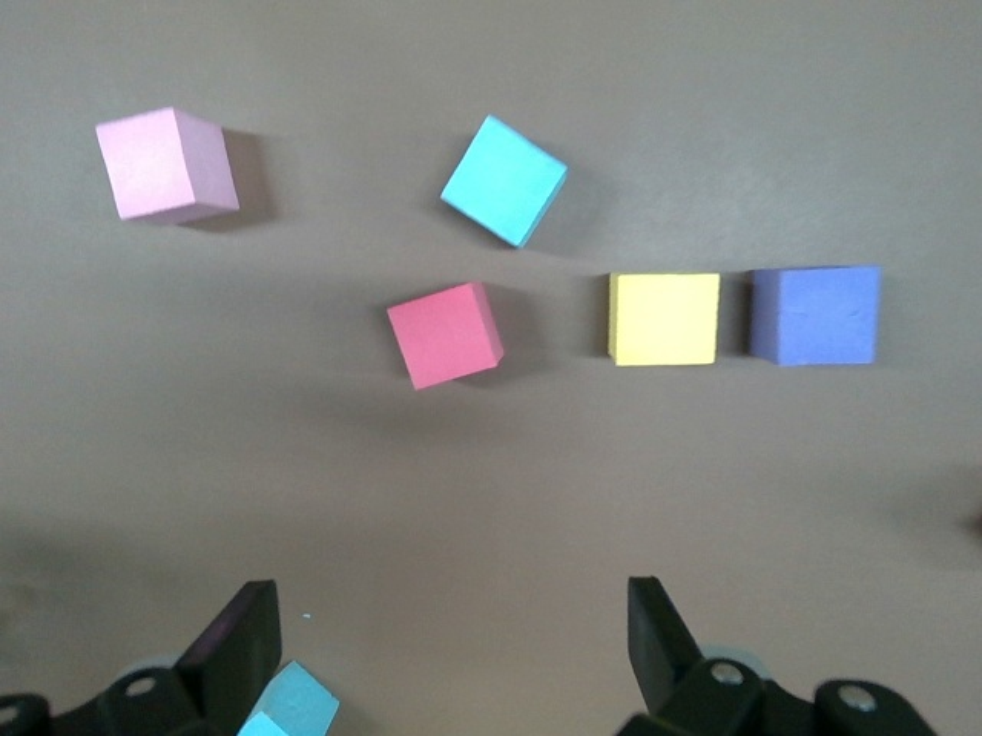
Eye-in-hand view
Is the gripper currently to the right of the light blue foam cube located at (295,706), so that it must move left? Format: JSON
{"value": true}
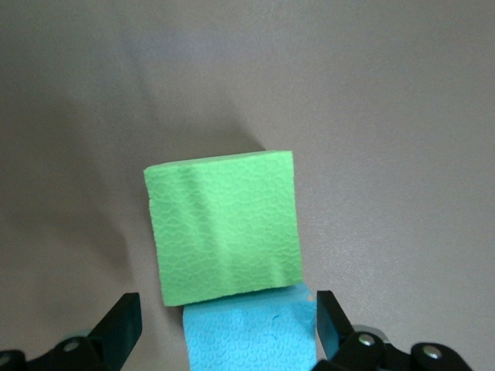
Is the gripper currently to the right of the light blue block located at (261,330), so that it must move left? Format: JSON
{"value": false}
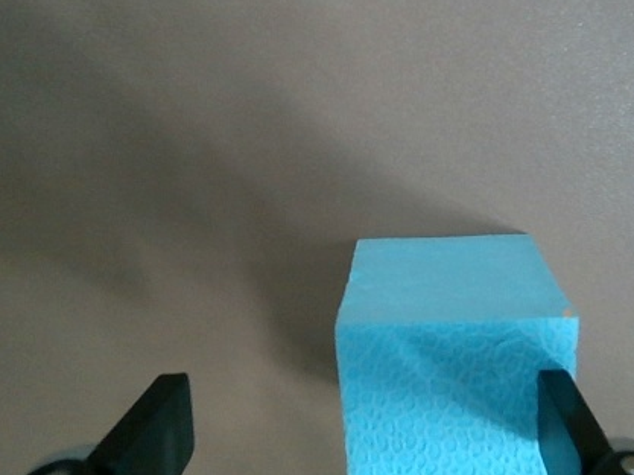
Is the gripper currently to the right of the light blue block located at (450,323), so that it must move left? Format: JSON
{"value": false}
